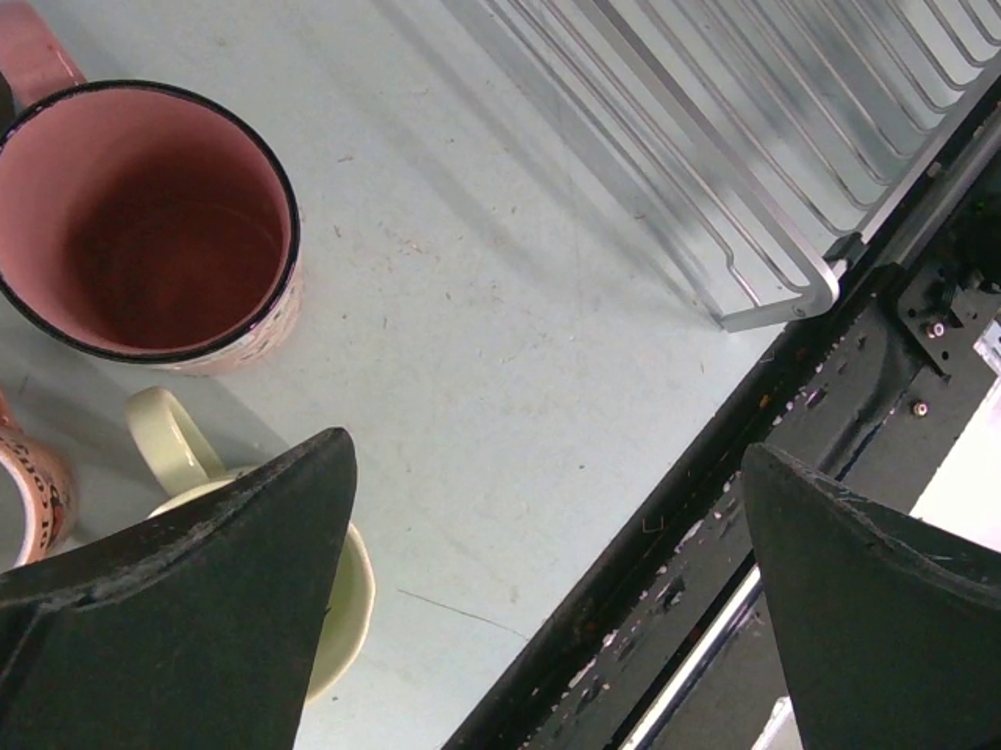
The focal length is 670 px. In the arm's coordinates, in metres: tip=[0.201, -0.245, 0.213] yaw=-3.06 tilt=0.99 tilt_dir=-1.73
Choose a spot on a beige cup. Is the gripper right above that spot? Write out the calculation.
Beige cup: at (191, 472)
Spot straight below the gripper: (416, 437)
Offset right in the picture: about -0.091 m
Offset up in the picture: about -0.010 m
Picture right, in the arm's axes = (cos(yaw), sin(yaw)) = (cos(-3.06), sin(-3.06)) = (-0.997, -0.082)
Picture up, in the arm's axes = (-sin(yaw), cos(yaw)) = (0.082, -0.997)
Move = offset right * picture right + offset up * picture up = -0.091 * (-0.997, -0.082) + (-0.010) * (0.082, -0.997) = (0.090, 0.017) m
Target = tip + move = (0.201, -0.245) + (0.090, 0.017) = (0.291, -0.228) m
Distance to move = sqrt(0.090^2 + 0.017^2) = 0.092 m
Lined up (within 0.02 m)? 0.092 >= 0.02, so no
